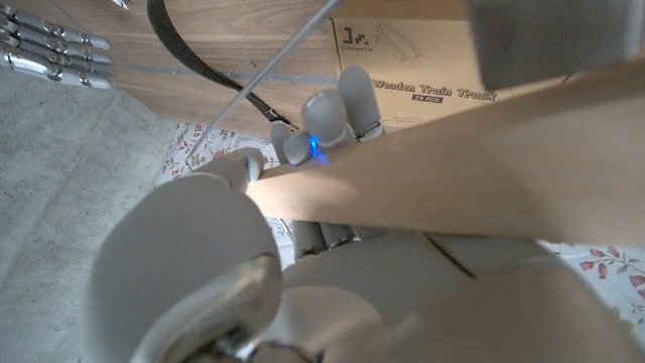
the spot at <84, 168> depth ... 715 mm.
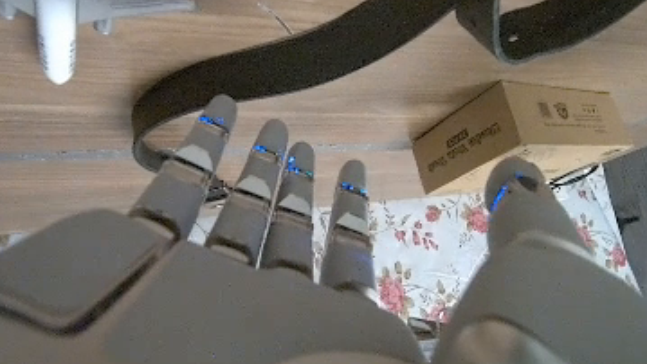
the spot at <91, 8> depth ... 198 mm.
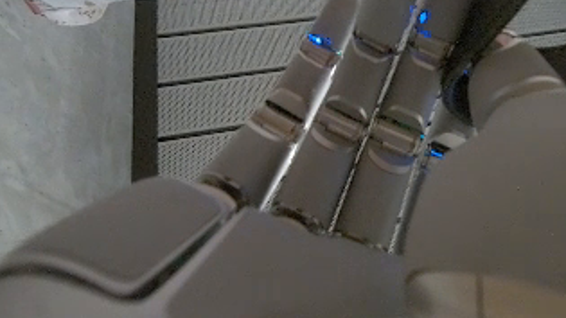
the spot at <191, 159> depth ... 1460 mm.
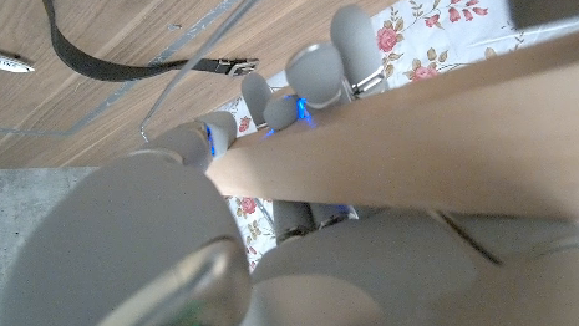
the wooden stand near <460, 135> depth ... 59 mm.
